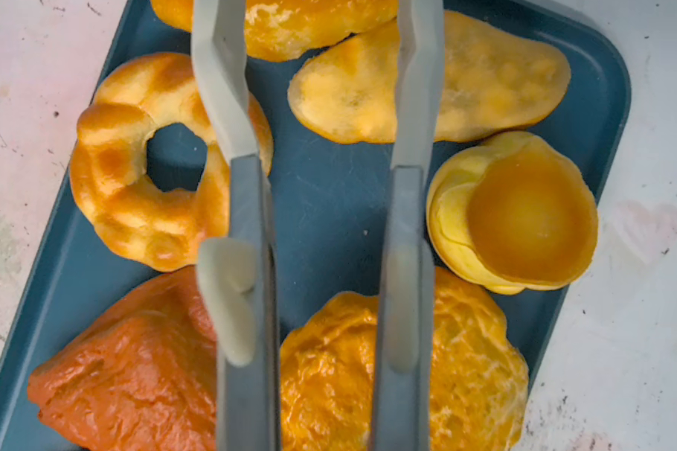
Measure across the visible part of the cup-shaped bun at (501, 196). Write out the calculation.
Actual span ~ 6.8 cm
Edge pixels: (477, 145), (546, 290)
Span in pixels = sqrt((546 - 477)**2 + (290 - 145)**2) = 161 px
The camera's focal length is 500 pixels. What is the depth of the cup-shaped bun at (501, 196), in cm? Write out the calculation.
Depth = focal length * actual span / span in pixels = 500 * 6.8 / 161 = 21.1 cm
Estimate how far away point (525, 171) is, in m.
0.22
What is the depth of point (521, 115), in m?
0.23
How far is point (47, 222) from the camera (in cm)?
27.2
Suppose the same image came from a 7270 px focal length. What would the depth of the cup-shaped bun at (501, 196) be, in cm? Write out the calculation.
Depth = focal length * actual span / span in pixels = 7270 * 6.8 / 161 = 307.1 cm
